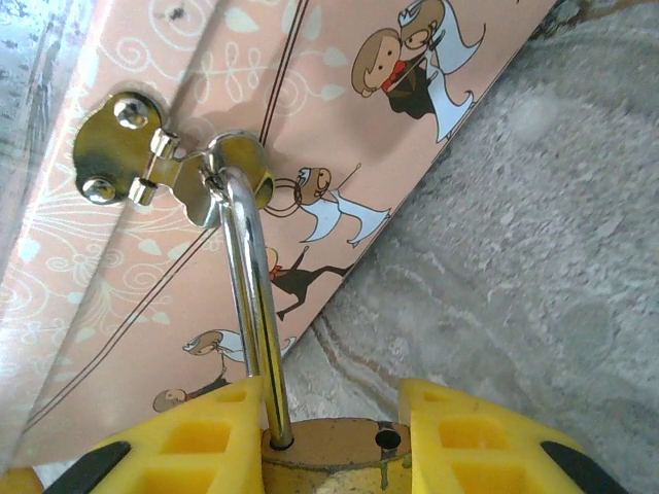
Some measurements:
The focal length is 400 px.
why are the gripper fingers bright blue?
they aren't blue, the gripper fingers are yellow.
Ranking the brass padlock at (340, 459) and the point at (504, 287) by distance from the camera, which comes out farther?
The point at (504, 287).
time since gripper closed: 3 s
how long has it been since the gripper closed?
3 seconds
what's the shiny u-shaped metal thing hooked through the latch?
a padlock shackle
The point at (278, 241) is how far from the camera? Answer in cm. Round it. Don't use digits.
Eleven centimetres.
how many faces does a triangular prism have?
five faces
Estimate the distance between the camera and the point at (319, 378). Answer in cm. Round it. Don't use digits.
Fourteen centimetres.
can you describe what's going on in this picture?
a yellow gripper is around the body of an open padlock whose shackle hangs from a metal latch on a pink box. the box is decorated with cartoon brides and grooms and swirly patterns. it's sitting on a grey, marbled surface.
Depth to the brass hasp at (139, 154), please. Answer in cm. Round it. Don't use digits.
Seven centimetres.
